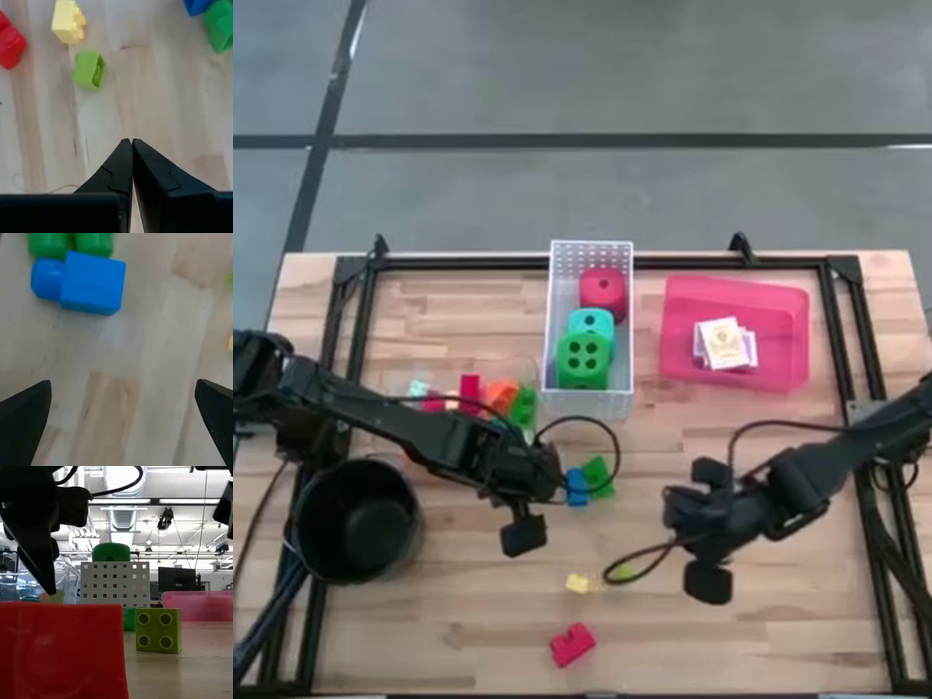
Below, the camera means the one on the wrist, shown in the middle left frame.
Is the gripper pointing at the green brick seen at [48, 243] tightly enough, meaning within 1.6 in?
Nope
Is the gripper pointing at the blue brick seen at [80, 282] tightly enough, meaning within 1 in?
Nope
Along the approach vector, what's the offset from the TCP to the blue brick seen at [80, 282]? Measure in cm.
Approx. 4.1 cm.
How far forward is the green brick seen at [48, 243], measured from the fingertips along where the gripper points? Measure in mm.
It's 49 mm.
